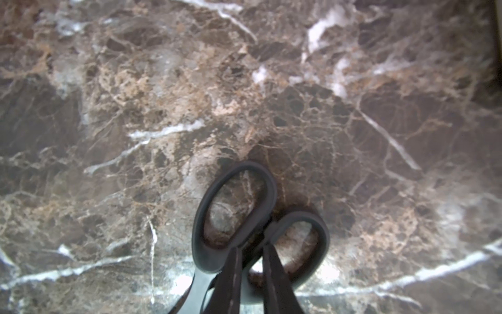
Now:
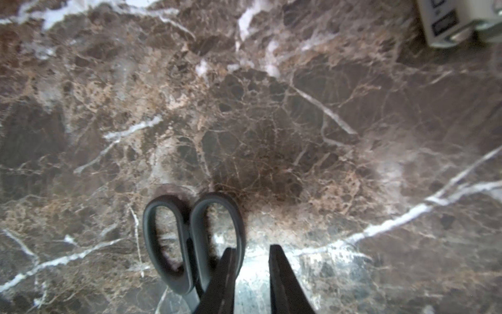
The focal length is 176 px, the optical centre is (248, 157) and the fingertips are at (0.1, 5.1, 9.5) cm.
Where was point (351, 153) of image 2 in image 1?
[412, 189]
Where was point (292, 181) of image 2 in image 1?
[345, 212]
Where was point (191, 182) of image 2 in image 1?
[228, 200]
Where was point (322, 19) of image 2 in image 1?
[399, 45]
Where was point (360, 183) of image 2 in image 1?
[418, 222]
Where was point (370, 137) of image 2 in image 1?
[434, 175]
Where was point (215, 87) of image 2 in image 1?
[271, 97]
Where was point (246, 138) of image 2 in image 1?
[299, 158]
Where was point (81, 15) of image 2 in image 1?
out of view
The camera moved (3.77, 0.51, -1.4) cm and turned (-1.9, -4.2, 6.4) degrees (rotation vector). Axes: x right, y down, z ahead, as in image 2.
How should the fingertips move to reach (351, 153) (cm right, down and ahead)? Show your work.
Same point in image 1: (412, 189)
Lens distortion: small
With the camera's turn undone = (412, 189) rotated by (1.9, 4.2, -6.4) degrees = (440, 165)
Parallax in x = 440 - 351 = 89 px
Pixels from centre = 440 - 248 = 192 px
Depth = (focal length × move right - pixels from centre × move ahead) / parallax = (176 × 3.77 - 192 × (-1.4)) / 89 = (663.52 - (-268.8)) / 89 = 932.32 / 89 = 10.5 cm
Right of the camera = (x - centre x) × depth / focal length = (351 - 248) × 10.5 / 176 = 6.1 cm
Down from the camera = (y - centre y) × depth / focal length = (153 - 157) × 10.5 / 176 = -0.2 cm
From the fingertips = (right, down, depth) - fingertips = (6.1, -0.2, 10.5) - (0.1, 5.1, 9.5) = (6.0, -5.3, 1.0) cm
Between the fingers? no
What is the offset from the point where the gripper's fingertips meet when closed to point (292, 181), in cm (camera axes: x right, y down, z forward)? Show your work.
Same point in image 1: (345, 212)
Lens distortion: small
With the camera's turn undone = (345, 212) rotated by (1.9, 4.2, -6.4) degrees = (367, 196)
Parallax in x = 367 - 292 = 75 px
Pixels from centre = 367 - 248 = 119 px
Depth = (focal length × move right - pixels from centre × move ahead) / parallax = (176 × 3.77 - 119 × (-1.4)) / 75 = (663.52 - (-166.6)) / 75 = 830.12 / 75 = 11.1 cm
Right of the camera = (x - centre x) × depth / focal length = (292 - 248) × 11.1 / 176 = 2.8 cm
Down from the camera = (y - centre y) × depth / focal length = (181 - 157) × 11.1 / 176 = 1.5 cm
From the fingertips = (right, down, depth) - fingertips = (2.8, 1.5, 11.1) - (0.1, 5.1, 9.5) = (2.7, -3.6, 1.6) cm
Between the fingers? no
